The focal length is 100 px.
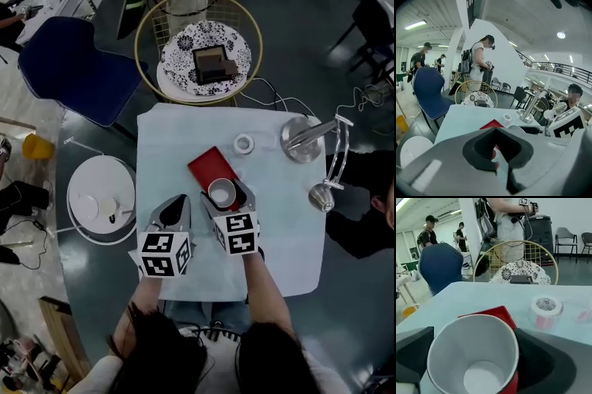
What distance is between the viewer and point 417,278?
324.7cm

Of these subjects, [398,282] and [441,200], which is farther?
[441,200]

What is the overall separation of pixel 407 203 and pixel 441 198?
3.945 feet

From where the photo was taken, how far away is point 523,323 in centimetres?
20.1

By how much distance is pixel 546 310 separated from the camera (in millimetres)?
193

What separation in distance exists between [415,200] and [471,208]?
91.58 inches

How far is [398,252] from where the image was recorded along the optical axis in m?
3.604

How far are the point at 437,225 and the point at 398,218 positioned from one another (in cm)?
188.3

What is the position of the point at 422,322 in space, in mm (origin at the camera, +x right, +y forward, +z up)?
(-171, 219, -71)

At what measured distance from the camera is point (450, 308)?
25.9 centimetres

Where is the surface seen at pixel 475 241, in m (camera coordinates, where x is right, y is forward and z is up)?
(-0.381, 2.083, 1.215)

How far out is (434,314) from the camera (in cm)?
24.4

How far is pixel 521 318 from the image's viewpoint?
0.213 m

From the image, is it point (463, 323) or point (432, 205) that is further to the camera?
point (432, 205)

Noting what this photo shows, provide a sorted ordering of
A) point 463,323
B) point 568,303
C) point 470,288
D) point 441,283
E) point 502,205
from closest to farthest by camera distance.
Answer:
point 463,323 → point 568,303 → point 470,288 → point 502,205 → point 441,283

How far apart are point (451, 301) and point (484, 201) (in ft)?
3.086

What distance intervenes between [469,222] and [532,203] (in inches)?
68.05

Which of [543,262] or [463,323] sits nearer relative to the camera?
[463,323]

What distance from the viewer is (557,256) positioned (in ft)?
7.198

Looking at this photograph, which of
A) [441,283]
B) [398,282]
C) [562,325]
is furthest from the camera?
[398,282]

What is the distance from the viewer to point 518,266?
733 millimetres

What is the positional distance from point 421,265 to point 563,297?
93.5cm

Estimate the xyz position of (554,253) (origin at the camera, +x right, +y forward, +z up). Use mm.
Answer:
(1468, 2244, 946)
